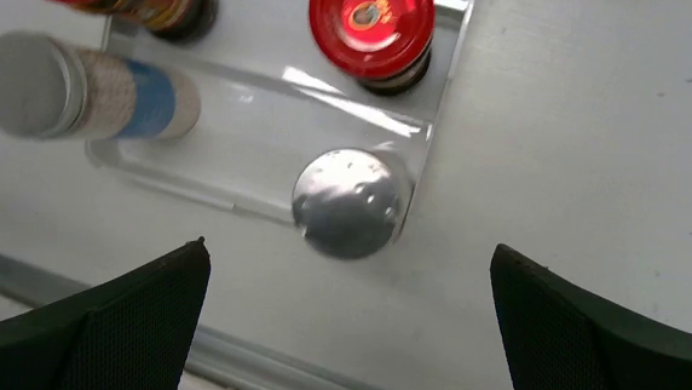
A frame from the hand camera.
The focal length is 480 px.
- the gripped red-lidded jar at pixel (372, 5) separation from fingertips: 146 mm
